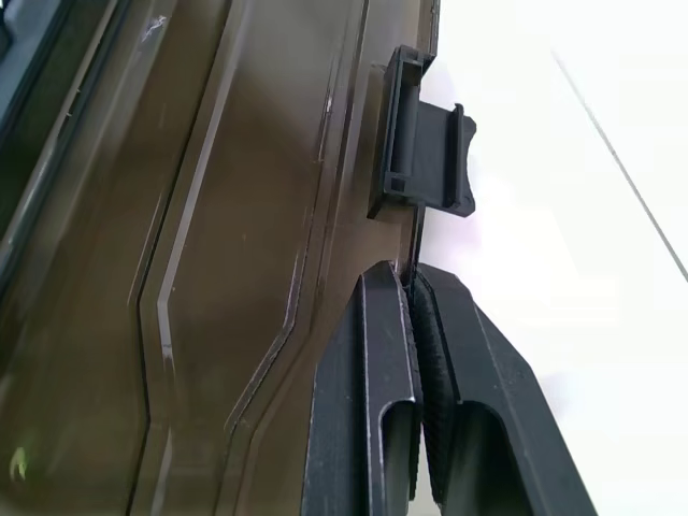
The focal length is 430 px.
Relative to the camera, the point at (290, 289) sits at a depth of 4.1 inches.
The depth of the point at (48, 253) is 3.6 inches.
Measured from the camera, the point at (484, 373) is 2.5 inches away.
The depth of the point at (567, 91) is 7.7 inches.
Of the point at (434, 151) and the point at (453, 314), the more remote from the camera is the point at (434, 151).
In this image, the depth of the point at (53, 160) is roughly 3.8 inches.
